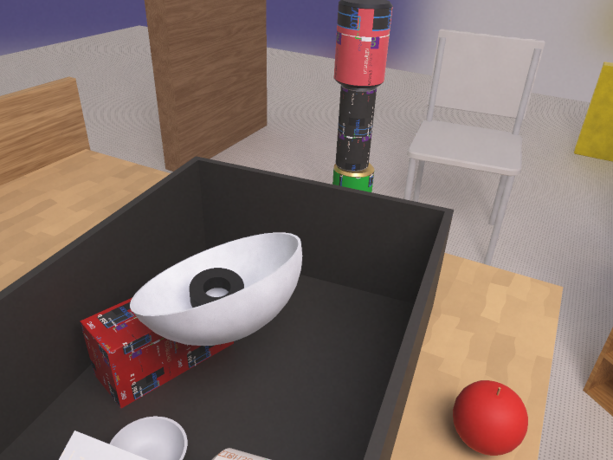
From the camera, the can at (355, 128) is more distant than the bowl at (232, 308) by 0.291 meters.
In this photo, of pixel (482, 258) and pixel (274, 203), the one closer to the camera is pixel (274, 203).
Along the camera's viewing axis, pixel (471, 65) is 2.184 meters out.
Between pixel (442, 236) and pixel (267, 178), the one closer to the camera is pixel (442, 236).
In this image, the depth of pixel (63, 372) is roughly 0.620 meters.
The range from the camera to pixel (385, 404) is 0.417 meters.
